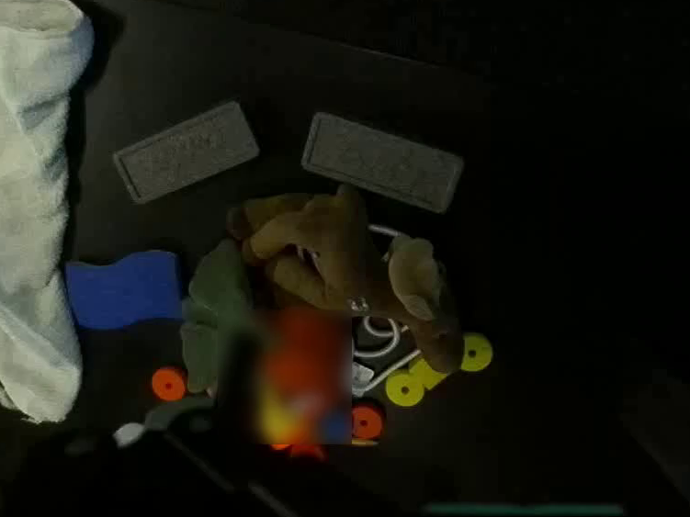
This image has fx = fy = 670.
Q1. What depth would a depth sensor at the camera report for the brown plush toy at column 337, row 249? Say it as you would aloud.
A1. Fifty-four centimetres.

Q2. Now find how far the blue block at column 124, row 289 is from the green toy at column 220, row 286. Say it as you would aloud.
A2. Eleven centimetres.

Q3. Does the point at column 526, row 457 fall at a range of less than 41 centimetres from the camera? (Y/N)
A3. N.

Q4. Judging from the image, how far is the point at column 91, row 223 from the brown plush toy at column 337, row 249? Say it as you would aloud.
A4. Twenty-five centimetres.

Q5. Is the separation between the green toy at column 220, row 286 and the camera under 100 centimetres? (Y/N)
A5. Y.

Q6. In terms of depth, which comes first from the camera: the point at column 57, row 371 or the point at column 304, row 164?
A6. The point at column 304, row 164.

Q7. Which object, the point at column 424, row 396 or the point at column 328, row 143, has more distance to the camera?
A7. The point at column 424, row 396.

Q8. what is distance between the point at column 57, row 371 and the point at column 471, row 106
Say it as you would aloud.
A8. Forty-six centimetres.

